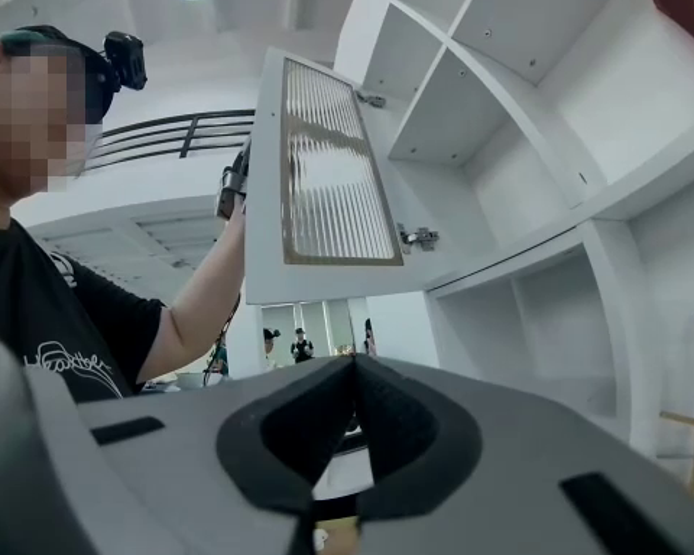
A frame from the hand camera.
the spot at (x=230, y=357) camera range: 1.28 m.
farther from camera (the spot at (x=259, y=366) vs the spot at (x=551, y=314)): The spot at (x=259, y=366).
the spot at (x=498, y=216) distance from lens: 0.43 m.
Distance (the spot at (x=498, y=216), the spot at (x=259, y=366)): 1.47 m.
the spot at (x=177, y=276) to the spot at (x=207, y=110) straight line: 2.83 m.
the spot at (x=207, y=110) camera depth: 2.04 m.
farther object (the spot at (x=177, y=276) | the spot at (x=178, y=109)): The spot at (x=177, y=276).
